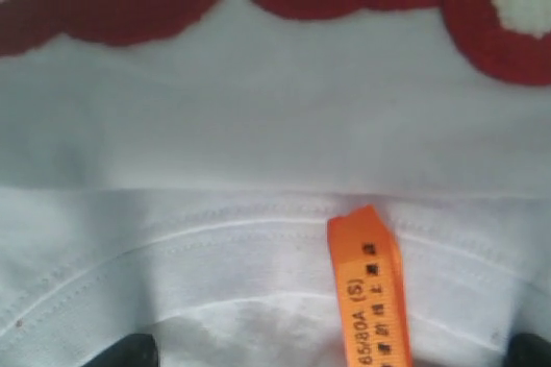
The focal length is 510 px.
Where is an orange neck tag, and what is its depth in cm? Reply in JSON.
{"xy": [373, 313], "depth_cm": 10.6}
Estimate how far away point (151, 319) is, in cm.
12.0
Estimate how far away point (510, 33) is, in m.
0.103
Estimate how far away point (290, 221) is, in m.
0.114
